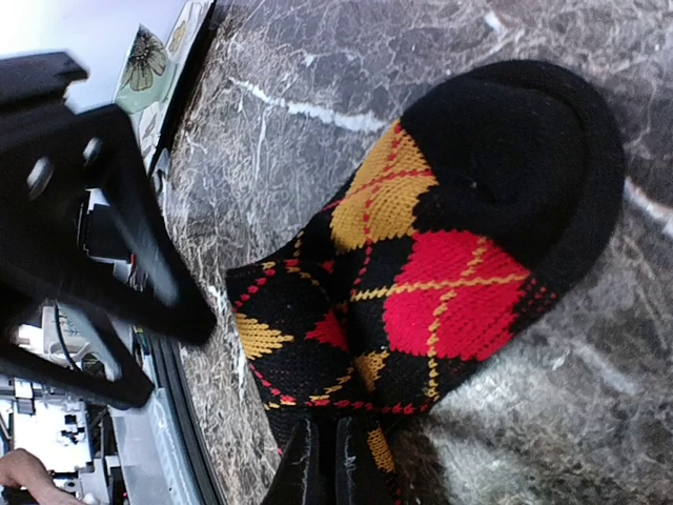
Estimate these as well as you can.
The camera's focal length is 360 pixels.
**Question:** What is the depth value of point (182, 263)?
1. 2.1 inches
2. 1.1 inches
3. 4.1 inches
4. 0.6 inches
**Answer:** 3

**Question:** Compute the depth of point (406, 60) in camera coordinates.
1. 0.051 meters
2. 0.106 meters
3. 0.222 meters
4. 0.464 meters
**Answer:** 2

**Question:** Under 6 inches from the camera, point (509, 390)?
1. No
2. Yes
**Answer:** 2

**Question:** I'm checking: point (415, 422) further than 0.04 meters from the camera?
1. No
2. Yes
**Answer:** 2

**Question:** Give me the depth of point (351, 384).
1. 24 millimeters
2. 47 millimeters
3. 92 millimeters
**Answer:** 3

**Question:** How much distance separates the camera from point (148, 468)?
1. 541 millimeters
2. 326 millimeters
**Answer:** 2

